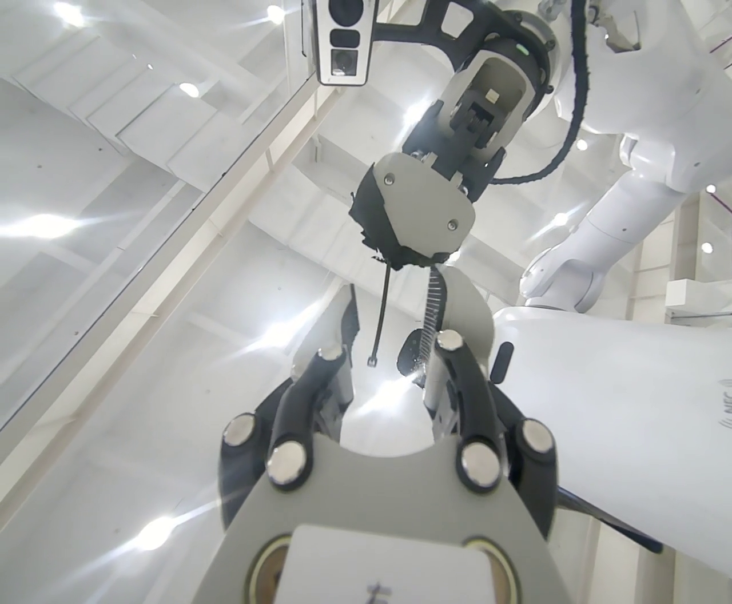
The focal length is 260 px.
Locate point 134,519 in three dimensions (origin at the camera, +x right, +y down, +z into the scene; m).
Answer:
(-3.702, 3.451, 3.690)

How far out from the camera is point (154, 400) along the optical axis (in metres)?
3.992

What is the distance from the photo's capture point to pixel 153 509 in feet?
12.385

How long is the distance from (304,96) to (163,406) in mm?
5741

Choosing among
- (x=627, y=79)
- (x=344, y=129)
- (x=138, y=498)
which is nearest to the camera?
(x=627, y=79)

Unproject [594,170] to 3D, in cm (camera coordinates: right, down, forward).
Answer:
(423.3, -228.7, 522.9)

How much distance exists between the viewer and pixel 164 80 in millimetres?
4206

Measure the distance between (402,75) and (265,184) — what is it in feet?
12.401

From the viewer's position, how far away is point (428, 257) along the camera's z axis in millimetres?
133

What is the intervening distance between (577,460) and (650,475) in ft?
0.204

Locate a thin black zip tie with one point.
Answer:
[382, 310]

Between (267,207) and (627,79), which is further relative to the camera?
(267,207)

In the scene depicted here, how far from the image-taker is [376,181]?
0.125 metres

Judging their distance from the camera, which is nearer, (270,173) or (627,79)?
(627,79)

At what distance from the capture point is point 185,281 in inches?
170.82

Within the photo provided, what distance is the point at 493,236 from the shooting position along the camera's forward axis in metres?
5.022

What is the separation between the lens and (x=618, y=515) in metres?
0.255

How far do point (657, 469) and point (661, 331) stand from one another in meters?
0.133
